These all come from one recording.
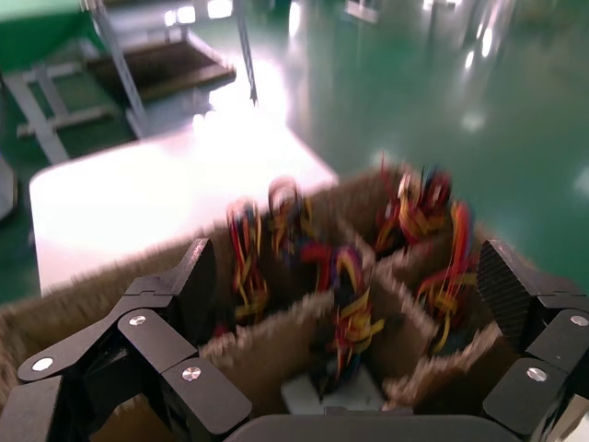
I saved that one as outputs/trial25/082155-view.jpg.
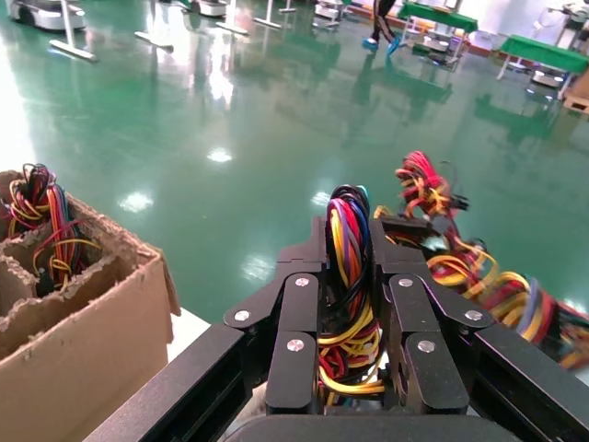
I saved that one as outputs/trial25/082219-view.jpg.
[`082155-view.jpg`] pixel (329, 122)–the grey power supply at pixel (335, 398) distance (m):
2.1
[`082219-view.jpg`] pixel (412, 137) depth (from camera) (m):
3.4
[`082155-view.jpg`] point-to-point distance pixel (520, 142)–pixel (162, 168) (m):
1.9
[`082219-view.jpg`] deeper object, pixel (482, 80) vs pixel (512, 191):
pixel (482, 80)
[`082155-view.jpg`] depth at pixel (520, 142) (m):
2.1
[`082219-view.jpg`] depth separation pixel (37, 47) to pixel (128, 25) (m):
0.9
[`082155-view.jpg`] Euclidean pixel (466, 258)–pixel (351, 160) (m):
1.7
